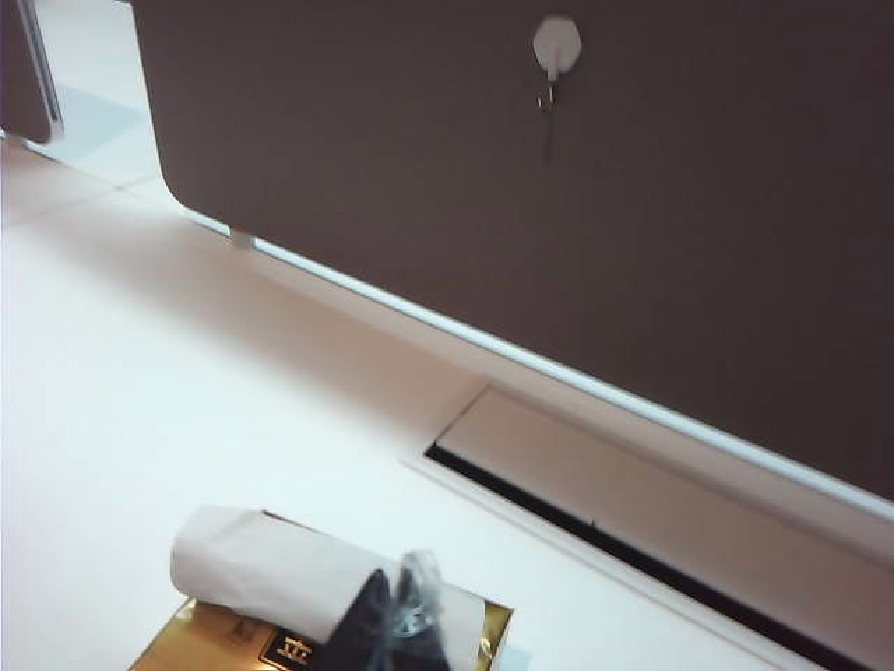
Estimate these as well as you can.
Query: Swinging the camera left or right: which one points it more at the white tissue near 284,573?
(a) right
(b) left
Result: b
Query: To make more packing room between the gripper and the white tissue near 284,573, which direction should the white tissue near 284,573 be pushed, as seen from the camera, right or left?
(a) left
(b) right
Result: a
